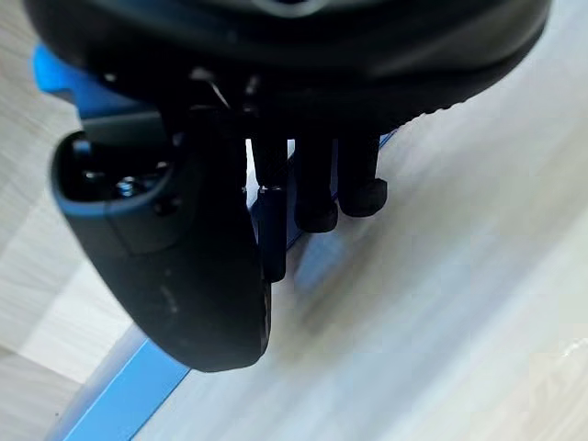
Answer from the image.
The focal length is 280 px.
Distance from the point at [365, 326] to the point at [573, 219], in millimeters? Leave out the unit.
69

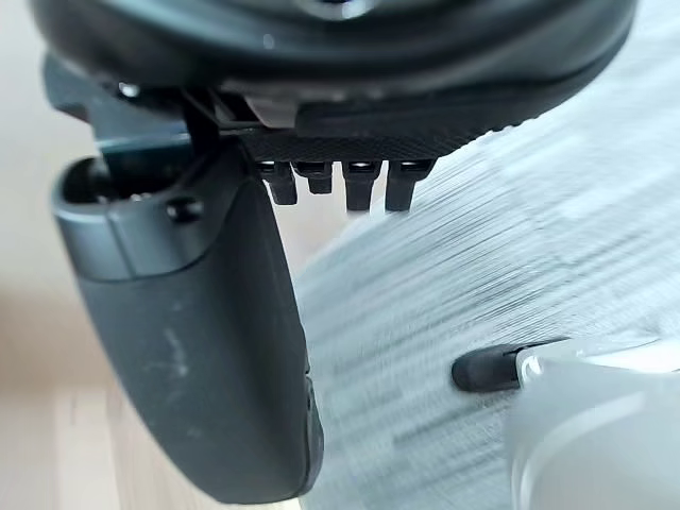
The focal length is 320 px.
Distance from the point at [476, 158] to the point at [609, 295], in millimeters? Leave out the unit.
324

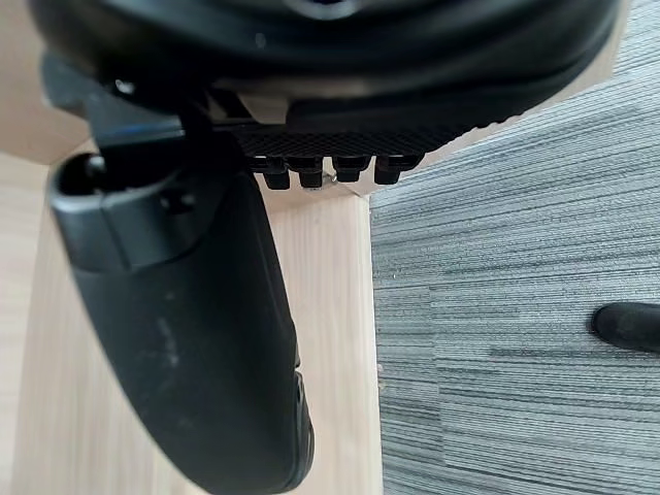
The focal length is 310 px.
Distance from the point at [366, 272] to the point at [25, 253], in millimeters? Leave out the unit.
546

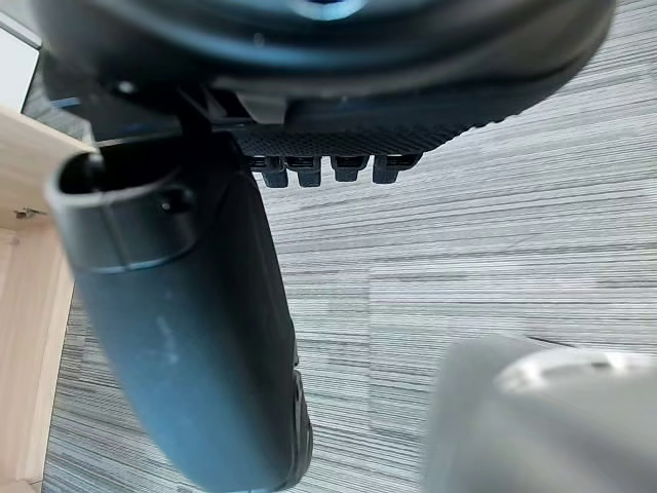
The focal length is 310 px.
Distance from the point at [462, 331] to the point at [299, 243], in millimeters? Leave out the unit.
381

